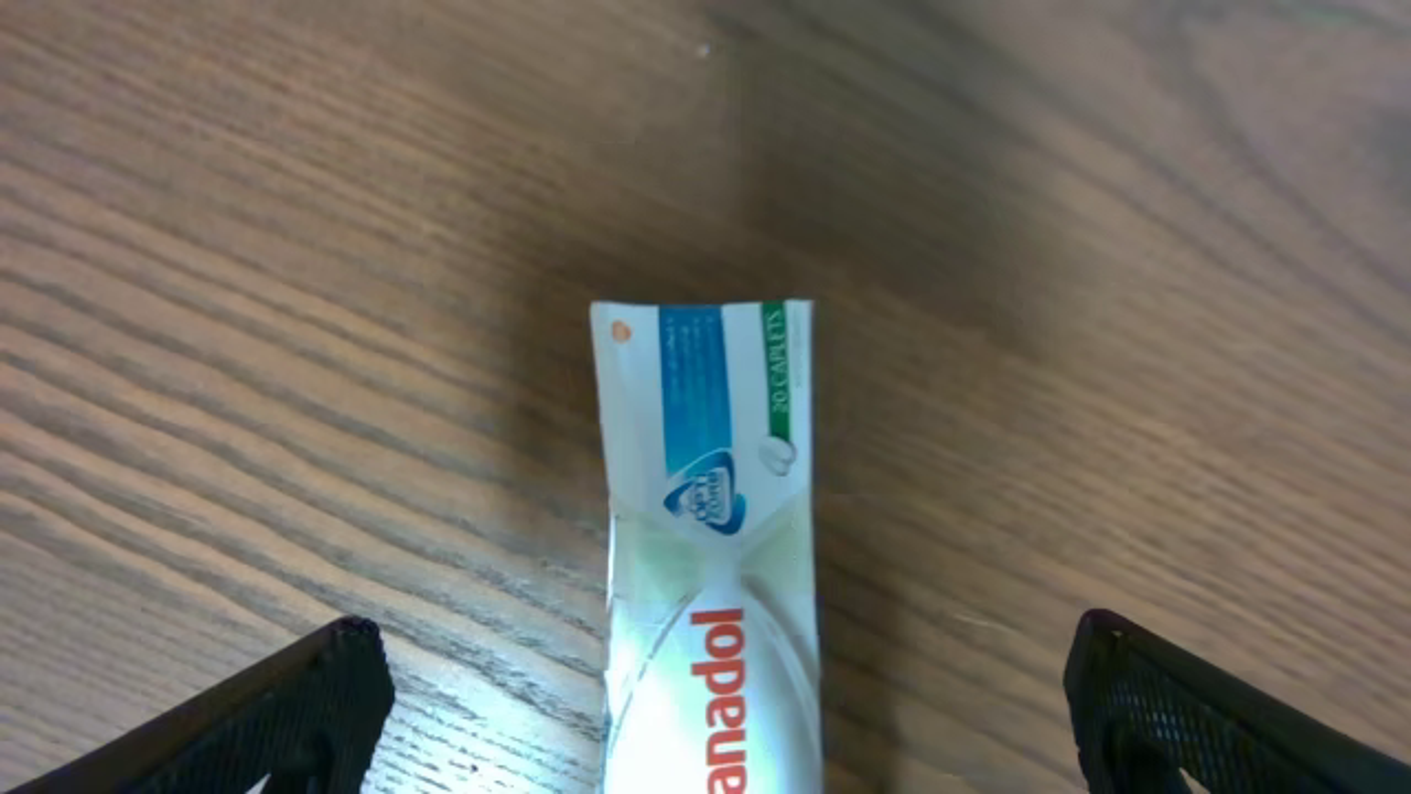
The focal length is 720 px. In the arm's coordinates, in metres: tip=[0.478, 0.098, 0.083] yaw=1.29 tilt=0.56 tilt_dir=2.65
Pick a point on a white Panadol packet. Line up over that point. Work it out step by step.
White Panadol packet: pixel (702, 365)
Spot straight below the gripper: (671, 583)
Error right in the image ~ 0.005 m
Error up in the image ~ 0.046 m
Image right, in the arm's axes = (cos(yaw), sin(yaw)) = (cos(1.29), sin(1.29)) = (0.277, 0.961)
Image up, in the arm's axes = (-sin(yaw), cos(yaw)) = (-0.961, 0.277)
Move = error right * image right + error up * image up = 0.005 * (0.277, 0.961) + 0.046 * (-0.961, 0.277) = (-0.043, 0.018) m
Goal = tip + move = (0.478, 0.098) + (-0.043, 0.018) = (0.435, 0.116) m
Length of the move = sqrt((-0.043)**2 + 0.018**2) = 0.047 m
Lined up already (within 0.02 m)? 0.047 >= 0.02, so no
